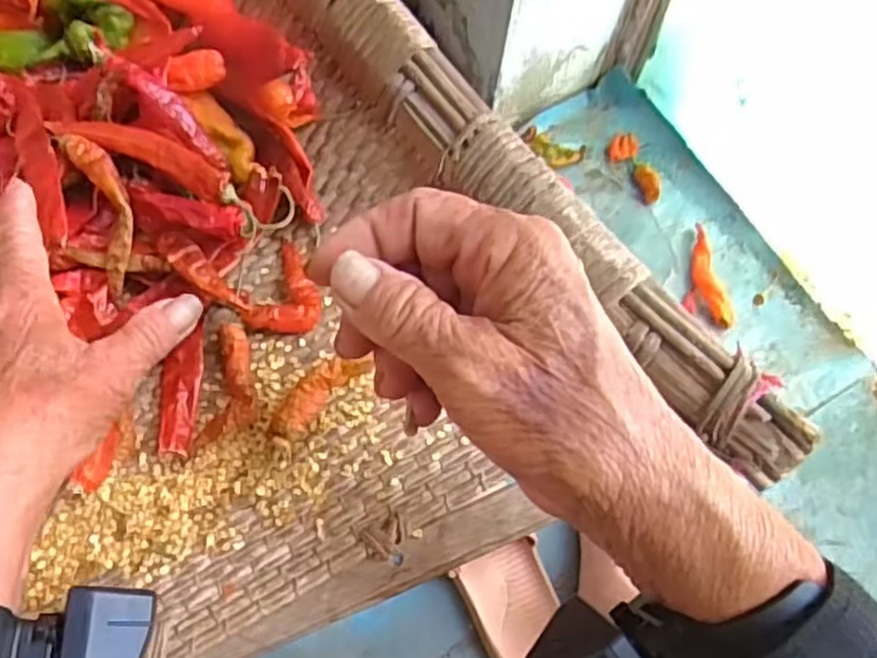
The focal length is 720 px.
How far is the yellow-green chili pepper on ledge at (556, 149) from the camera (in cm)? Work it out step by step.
Edge pixels: (521, 134), (582, 160)
True span ≈ 8.2 cm
Span in the image = √((582 − 521)² + (160 − 134)²) = 66 px
Depth = focal length × true span ÷ span in the image = 720 × 8.2 ÷ 66 = 89.5 cm
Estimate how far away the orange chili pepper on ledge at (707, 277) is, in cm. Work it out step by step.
Edge pixels: (695, 225), (731, 327)
True span ≈ 12.6 cm
Span in the image = √((731 − 695)² + (327 − 225)²) = 108 px
Depth = focal length × true span ÷ span in the image = 720 × 12.6 ÷ 108 = 84.0 cm
